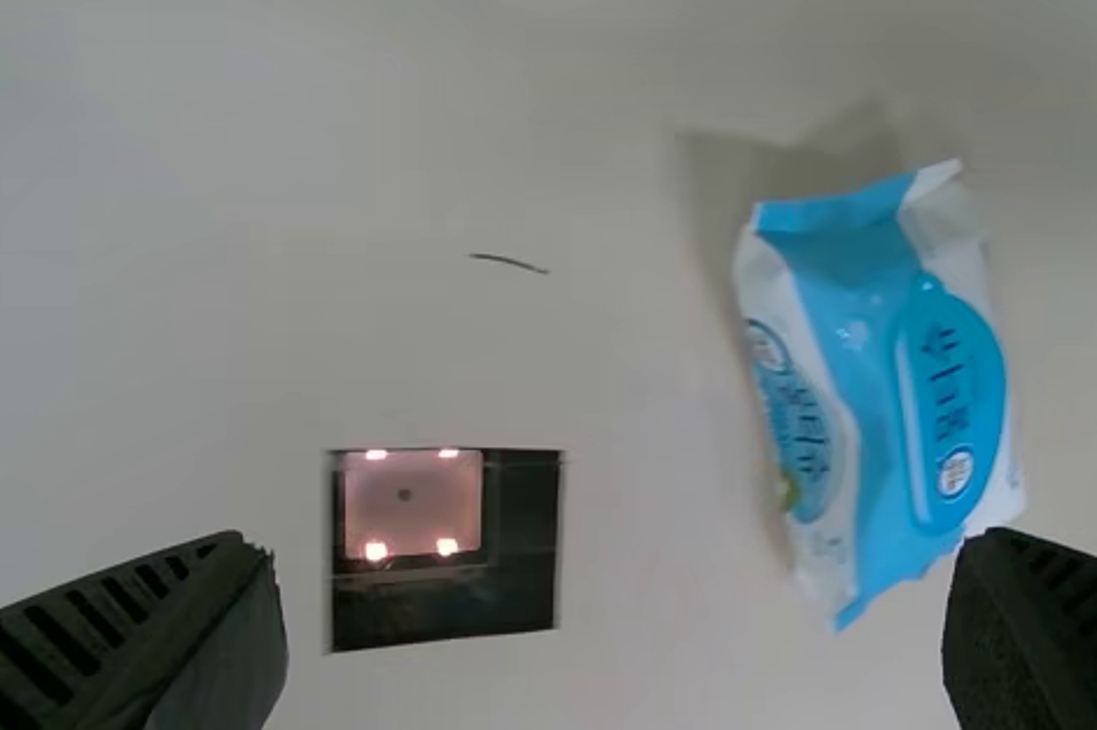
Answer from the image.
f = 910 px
width of the wet wipes pack located at (878, 367) = 7.9 cm.
est. length of the wet wipes pack located at (878, 367) = 12.4 cm.
